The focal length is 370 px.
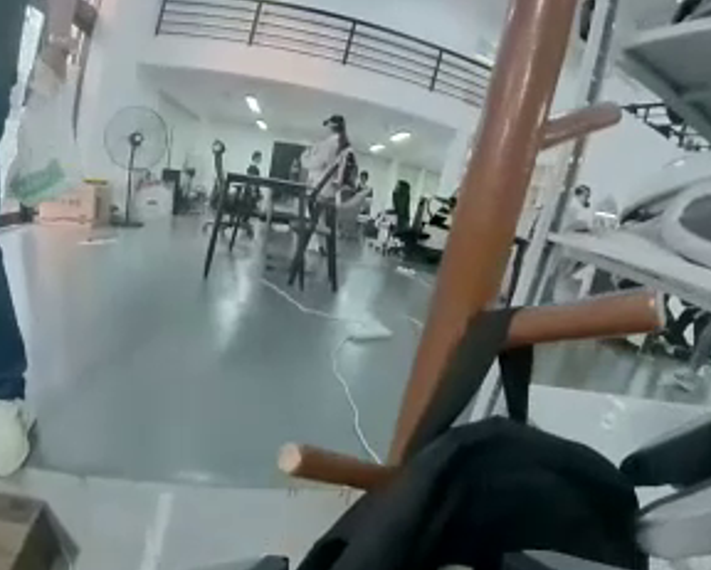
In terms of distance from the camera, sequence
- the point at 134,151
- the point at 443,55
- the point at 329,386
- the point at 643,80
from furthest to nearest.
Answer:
the point at 443,55, the point at 134,151, the point at 329,386, the point at 643,80

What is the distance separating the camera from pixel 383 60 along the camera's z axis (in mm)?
5582

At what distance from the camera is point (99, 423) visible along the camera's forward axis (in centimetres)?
95.5

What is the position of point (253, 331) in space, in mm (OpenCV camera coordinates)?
(-501, 217, 1799)

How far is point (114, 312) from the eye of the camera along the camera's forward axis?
1765 mm

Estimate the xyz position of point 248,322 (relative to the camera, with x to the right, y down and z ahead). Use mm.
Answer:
(-558, 180, 1920)

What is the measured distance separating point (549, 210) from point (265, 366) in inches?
46.34

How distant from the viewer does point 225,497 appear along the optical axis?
0.781 m

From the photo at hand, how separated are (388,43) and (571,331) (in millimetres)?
6585

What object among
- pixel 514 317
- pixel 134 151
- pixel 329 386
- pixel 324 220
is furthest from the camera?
pixel 134 151

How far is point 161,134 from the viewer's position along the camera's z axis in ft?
14.727

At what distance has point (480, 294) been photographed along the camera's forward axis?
0.176 meters

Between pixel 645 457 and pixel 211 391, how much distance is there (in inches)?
50.69

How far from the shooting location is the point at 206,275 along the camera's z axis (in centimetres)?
259.1

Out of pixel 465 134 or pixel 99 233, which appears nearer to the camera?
pixel 99 233

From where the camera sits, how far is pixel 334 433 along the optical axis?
1.097 meters

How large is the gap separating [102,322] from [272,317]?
33.63 inches

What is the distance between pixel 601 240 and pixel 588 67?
362mm

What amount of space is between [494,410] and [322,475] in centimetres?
72.2

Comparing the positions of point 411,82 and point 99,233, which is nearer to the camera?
point 99,233

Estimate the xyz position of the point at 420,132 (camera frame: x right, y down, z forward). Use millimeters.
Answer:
(975, -2423, 5819)

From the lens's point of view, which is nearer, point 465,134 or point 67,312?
point 67,312

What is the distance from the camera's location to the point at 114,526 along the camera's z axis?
2.240 feet
